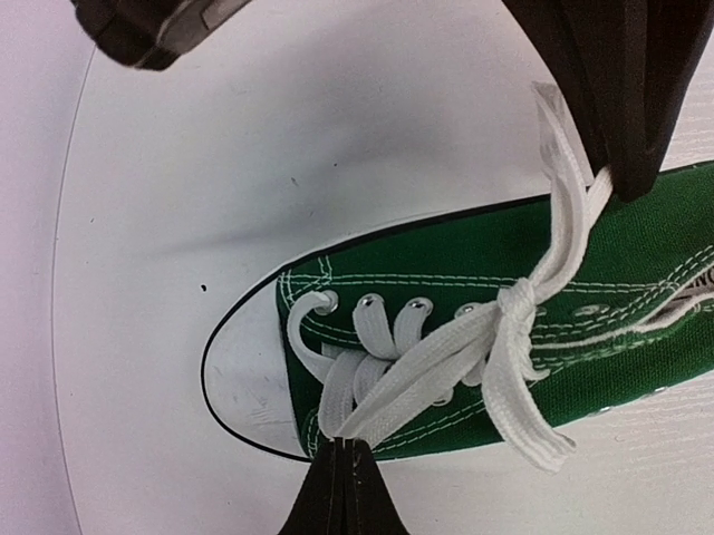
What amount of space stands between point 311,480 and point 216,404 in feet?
0.285

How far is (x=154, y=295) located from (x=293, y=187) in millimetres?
128

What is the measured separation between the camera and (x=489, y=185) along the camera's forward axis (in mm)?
147

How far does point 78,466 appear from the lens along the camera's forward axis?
284 mm

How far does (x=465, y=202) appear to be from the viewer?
0.494 feet

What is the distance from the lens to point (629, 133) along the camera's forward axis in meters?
0.066

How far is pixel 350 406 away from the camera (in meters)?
0.109

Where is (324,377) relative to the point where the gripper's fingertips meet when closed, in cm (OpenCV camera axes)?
(-0.8, -1.4, 2.6)

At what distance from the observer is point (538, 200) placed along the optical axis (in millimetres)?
113

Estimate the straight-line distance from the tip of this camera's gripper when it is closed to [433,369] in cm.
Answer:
3.5

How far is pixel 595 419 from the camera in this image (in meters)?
0.117

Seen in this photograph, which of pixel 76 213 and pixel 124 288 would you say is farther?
pixel 76 213

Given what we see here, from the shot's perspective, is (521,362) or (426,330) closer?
(521,362)

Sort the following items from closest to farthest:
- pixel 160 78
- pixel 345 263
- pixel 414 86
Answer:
pixel 345 263, pixel 414 86, pixel 160 78

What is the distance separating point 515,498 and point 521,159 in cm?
14.1

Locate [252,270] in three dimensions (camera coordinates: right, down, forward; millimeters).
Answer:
(-50, 5, 196)

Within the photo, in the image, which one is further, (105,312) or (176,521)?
(105,312)

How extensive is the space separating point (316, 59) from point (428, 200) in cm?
10.9

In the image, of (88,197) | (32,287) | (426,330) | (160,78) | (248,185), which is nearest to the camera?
(426,330)

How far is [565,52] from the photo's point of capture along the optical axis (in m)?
0.067

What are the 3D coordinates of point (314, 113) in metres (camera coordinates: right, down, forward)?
(-0.018, -0.078, 0.190)

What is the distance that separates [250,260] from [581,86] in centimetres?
17.0

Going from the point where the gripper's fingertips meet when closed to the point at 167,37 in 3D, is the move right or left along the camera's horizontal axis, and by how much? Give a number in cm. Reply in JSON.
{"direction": "left", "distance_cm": 2.3}

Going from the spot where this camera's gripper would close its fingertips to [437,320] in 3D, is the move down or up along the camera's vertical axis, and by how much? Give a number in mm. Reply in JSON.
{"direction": "up", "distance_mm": 34}

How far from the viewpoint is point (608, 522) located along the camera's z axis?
0.105m

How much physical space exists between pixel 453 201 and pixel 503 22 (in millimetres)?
96

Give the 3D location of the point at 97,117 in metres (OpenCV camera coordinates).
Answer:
(-0.262, -0.150, 0.320)
